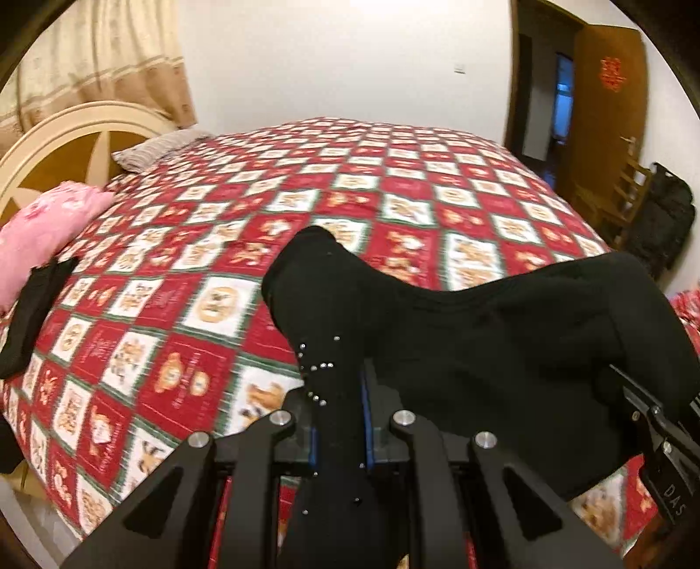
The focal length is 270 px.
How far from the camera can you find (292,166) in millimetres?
594

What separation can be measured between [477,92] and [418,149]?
1608 mm

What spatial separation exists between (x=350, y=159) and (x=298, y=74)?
152.8 cm

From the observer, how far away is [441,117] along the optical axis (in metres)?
1.627

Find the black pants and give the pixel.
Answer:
(502, 342)

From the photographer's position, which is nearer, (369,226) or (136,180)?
(369,226)

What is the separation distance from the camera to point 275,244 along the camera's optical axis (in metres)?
0.350

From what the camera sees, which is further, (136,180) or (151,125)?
(151,125)

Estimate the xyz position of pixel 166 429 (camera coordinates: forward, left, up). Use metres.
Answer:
(0.171, 0.149, -0.111)

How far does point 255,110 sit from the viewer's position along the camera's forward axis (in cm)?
157.8

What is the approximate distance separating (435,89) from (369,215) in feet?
6.338

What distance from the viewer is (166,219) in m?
0.467

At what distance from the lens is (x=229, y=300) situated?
0.906 feet

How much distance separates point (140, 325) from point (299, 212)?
0.289 m

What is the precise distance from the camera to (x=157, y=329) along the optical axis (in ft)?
0.826

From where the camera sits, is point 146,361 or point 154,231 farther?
point 154,231

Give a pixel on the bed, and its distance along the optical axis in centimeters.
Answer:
[211,307], 27.0 centimeters

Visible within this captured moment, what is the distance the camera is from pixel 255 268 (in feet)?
1.031

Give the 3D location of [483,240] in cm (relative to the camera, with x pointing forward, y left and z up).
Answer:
(34.4, -20.5, 8.4)
